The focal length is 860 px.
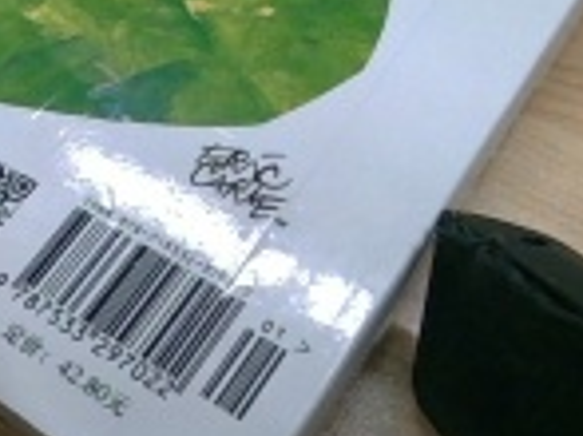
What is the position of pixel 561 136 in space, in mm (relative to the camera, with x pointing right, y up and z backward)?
(36, 11, -135)

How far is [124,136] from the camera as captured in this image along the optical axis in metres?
0.10

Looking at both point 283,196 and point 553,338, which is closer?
point 553,338

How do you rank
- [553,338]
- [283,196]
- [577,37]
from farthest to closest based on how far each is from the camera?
[577,37] → [283,196] → [553,338]

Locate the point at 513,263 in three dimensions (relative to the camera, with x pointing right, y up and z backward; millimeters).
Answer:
(20, -4, -87)

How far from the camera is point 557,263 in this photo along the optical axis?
0.09 m

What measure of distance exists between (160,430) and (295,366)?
15 millimetres

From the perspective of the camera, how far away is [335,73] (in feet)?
0.36

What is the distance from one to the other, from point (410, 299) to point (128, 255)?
0.03 metres

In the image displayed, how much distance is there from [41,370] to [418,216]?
0.146 ft

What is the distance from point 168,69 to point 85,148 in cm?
1.5

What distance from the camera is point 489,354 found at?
0.289 feet

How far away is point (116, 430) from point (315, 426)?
0.81 inches

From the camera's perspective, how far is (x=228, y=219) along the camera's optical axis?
99mm

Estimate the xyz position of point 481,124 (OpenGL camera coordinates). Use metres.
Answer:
(0.021, 0.011, -0.107)

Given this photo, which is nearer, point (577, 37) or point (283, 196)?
point (283, 196)

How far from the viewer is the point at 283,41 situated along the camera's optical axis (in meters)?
0.11

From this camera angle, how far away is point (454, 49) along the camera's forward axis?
0.367 ft

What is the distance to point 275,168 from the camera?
4.02 inches

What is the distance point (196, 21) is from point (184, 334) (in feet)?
0.14

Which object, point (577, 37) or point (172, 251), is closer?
point (172, 251)

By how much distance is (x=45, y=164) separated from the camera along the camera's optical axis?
0.10m

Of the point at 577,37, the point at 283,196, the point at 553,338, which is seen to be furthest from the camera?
the point at 577,37
